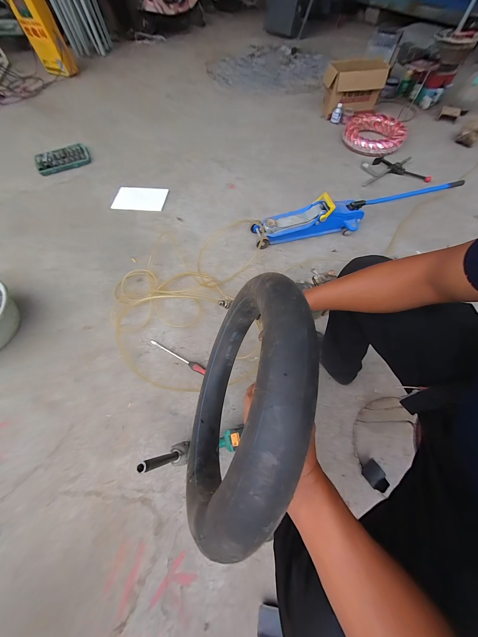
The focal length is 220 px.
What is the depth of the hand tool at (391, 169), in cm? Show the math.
Edge pixels: (363, 183), (431, 180)
Physical span across the view ≈ 41.3 cm
Apparent span = sqrt((431 - 363)^2 + (183 - 180)^2) = 68 px
Distance = focal length * physical span / apparent span = 220 * 41.3 / 68 = 133.6 cm
